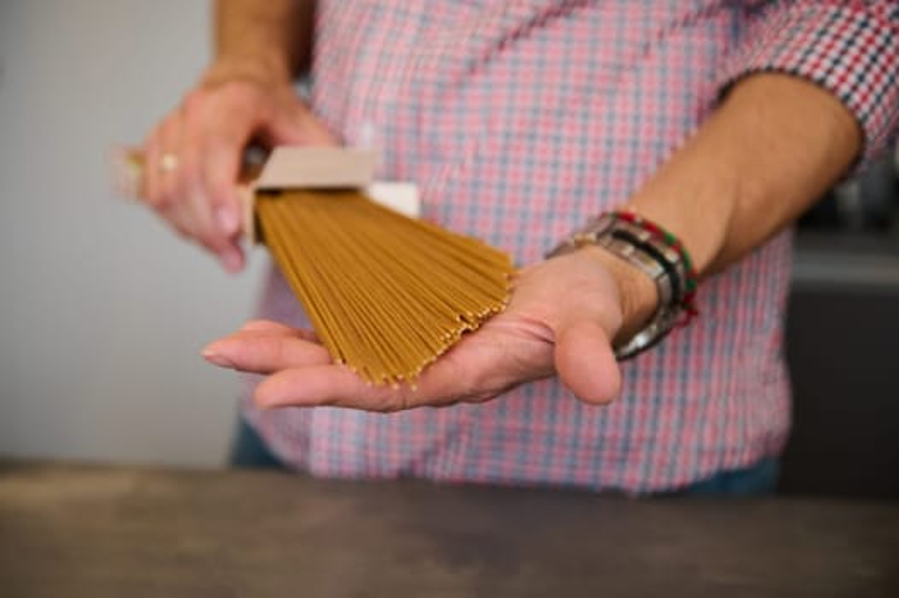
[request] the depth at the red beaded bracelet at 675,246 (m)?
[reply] 0.787 metres
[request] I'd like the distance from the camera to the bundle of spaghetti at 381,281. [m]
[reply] 0.744 metres
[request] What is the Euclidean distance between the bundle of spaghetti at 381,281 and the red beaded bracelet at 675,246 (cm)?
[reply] 14.3 centimetres
